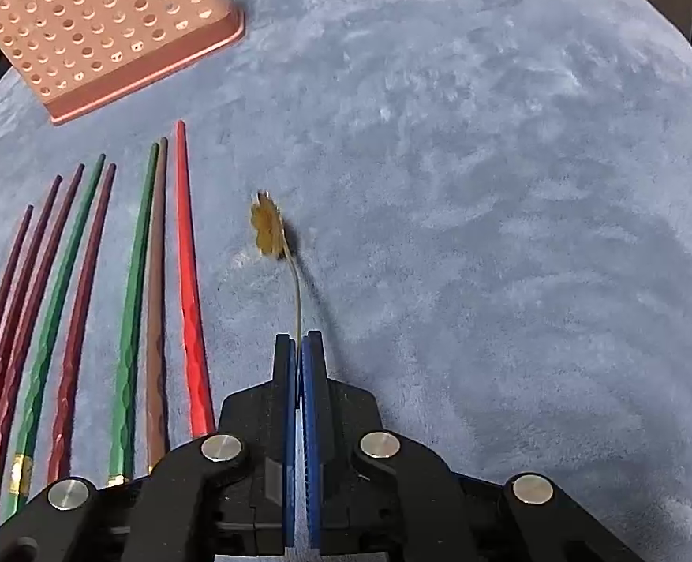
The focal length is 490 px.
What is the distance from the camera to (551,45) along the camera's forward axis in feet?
0.761

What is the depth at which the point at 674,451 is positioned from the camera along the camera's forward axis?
0.407 feet

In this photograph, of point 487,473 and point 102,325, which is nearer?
point 487,473

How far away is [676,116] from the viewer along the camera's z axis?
0.606 ft

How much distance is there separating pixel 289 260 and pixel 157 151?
0.133 metres

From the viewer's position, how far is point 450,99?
0.753ft

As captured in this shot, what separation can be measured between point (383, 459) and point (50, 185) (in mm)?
320

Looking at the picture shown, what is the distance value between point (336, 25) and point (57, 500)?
318mm

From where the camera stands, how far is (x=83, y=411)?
0.190 metres

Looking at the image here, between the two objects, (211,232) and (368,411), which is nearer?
(368,411)

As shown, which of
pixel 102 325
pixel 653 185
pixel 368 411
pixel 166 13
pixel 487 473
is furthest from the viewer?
pixel 166 13

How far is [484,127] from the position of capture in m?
0.213

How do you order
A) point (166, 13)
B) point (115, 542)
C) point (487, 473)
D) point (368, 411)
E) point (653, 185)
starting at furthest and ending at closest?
1. point (166, 13)
2. point (653, 185)
3. point (487, 473)
4. point (368, 411)
5. point (115, 542)

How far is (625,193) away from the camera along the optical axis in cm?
17.5

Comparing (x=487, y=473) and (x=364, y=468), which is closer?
(x=364, y=468)

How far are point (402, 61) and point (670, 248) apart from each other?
17.7 centimetres

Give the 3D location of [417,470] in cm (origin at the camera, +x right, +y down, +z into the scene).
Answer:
(1.2, 3.2, 7.7)

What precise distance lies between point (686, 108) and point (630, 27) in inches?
2.95

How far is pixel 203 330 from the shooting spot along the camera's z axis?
0.198 meters

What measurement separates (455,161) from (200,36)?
230 millimetres

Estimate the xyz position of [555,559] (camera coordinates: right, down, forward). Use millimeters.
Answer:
(31, 40, 57)

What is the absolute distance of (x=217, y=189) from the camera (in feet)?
0.792

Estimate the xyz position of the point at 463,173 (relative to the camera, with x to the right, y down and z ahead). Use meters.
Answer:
(0.051, -0.045, 0.203)
